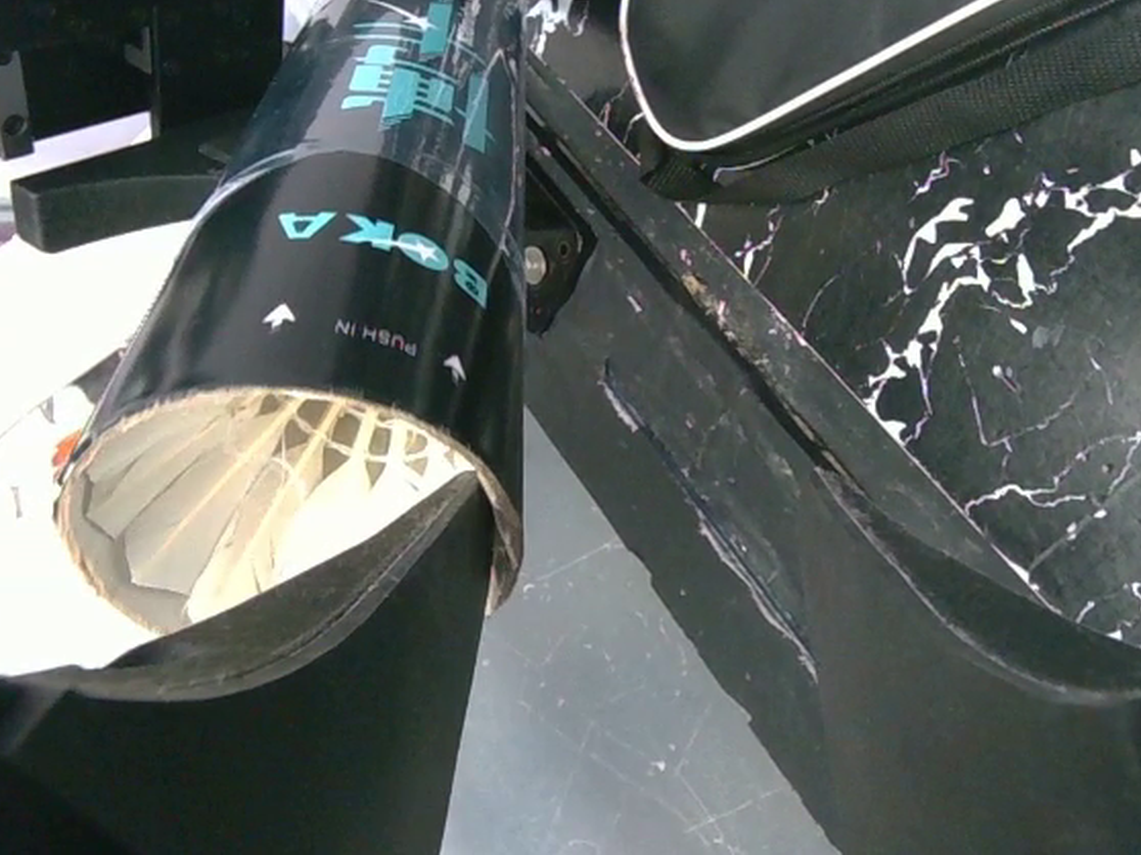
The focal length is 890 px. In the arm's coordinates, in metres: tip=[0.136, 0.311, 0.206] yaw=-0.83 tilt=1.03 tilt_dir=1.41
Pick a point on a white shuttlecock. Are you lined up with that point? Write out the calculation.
White shuttlecock: at (236, 485)
Where the gripper would land if lowered straight down: (1079, 383)
Offset right in the picture ≈ -0.053 m
Offset up in the picture ≈ 0.000 m
Picture right, in the arm's axes = (cos(yaw), sin(yaw)) = (cos(-0.83), sin(-0.83)) = (0.675, -0.738)
Picture up, in the arm's axes = (-sin(yaw), cos(yaw)) = (0.738, 0.675)
Move = offset right × picture right + offset up × picture up = -0.053 × (0.675, -0.738) + 0.000 × (0.738, 0.675) = (-0.036, 0.039) m
Target = tip + move = (0.136, 0.311) + (-0.036, 0.039) = (0.100, 0.350) m
Distance to move = √((-0.036)² + 0.039²) = 0.053 m
Lined up (within 0.02 m)? 0.053 ≥ 0.02, so no
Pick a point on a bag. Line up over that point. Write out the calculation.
Bag: at (868, 15)
Where the gripper would land if lowered straight down: (1079, 383)
Offset right in the picture ≈ -0.068 m
Offset up in the picture ≈ 0.120 m
Picture right, in the arm's axes = (cos(yaw), sin(yaw)) = (cos(-0.83), sin(-0.83)) = (0.675, -0.738)
Picture up, in the arm's axes = (-sin(yaw), cos(yaw)) = (0.738, 0.675)
Move = offset right × picture right + offset up × picture up = -0.068 × (0.675, -0.738) + 0.120 × (0.738, 0.675) = (0.043, 0.131) m
Target = tip + move = (0.136, 0.311) + (0.043, 0.131) = (0.179, 0.442) m
Distance to move = √(0.043² + 0.131²) = 0.138 m
Lined up to begin with (within 0.02 m)? 0.138 ≥ 0.02, so no
